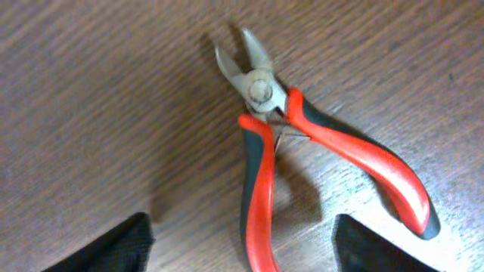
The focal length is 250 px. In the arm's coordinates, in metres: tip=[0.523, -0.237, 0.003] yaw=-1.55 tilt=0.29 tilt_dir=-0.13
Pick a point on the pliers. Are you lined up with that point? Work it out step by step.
Pliers: at (255, 84)
Spot straight below the gripper: (239, 225)
Offset right in the picture ~ 0.005 m
Offset up in the picture ~ 0.053 m
Picture right, in the arm's axes = (cos(yaw), sin(yaw)) = (cos(-1.55), sin(-1.55)) = (0.021, -1.000)
Picture up, in the arm's axes = (-sin(yaw), cos(yaw)) = (1.000, 0.021)
Move = offset right * picture right + offset up * picture up = 0.005 * (0.021, -1.000) + 0.053 * (1.000, 0.021) = (0.053, -0.004) m
Goal = tip + move = (0.523, -0.237) + (0.053, -0.004) = (0.576, -0.241) m
Distance to move = sqrt(0.053**2 + (-0.004)**2) = 0.053 m
Lined up (within 0.02 m)? 0.053 >= 0.02, so no
